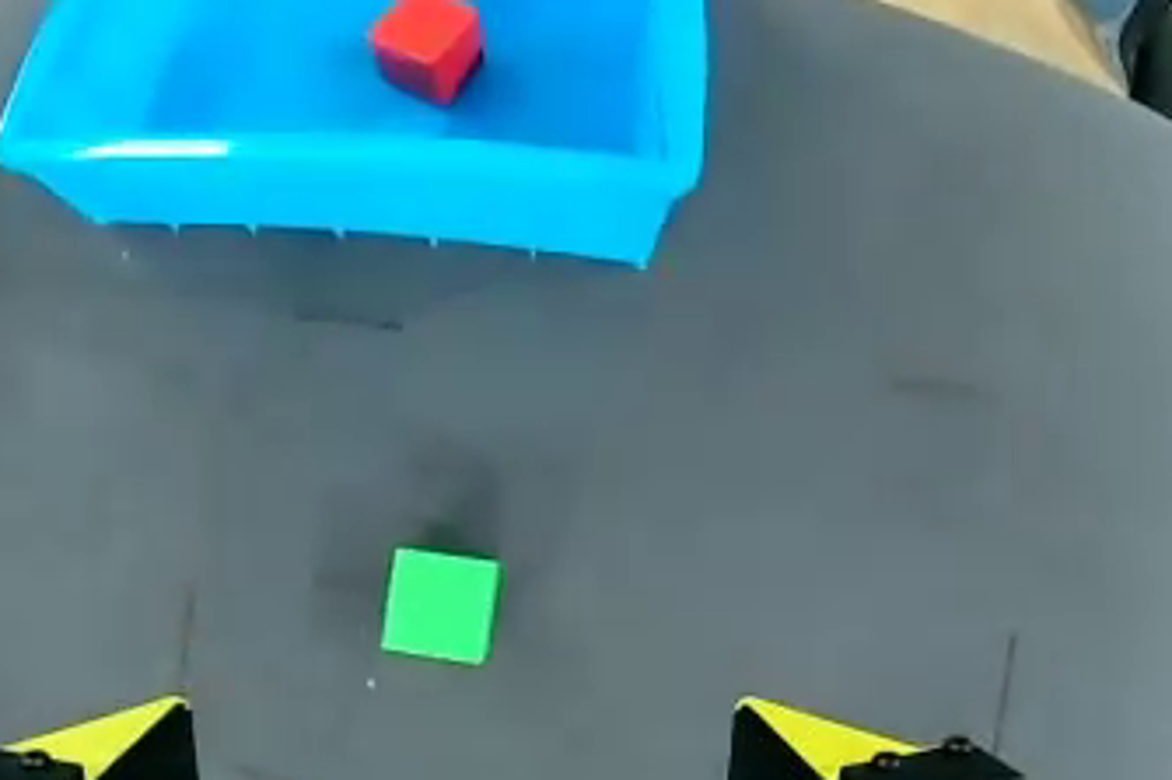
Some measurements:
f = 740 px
Suppose the photo is turned upside down. Does the red cube @ x=432, y=36 end up nearer the top than the small green cube @ x=439, y=596?
no

Of the two upright gridlines in a rule-of-thirds overlay, which one, left or right, is closer to the blue plastic box @ x=197, y=89?
left

Which side edge, right or left, would the blue plastic box @ x=197, y=89 leave the frame through if it took the longest horizontal path out?
right

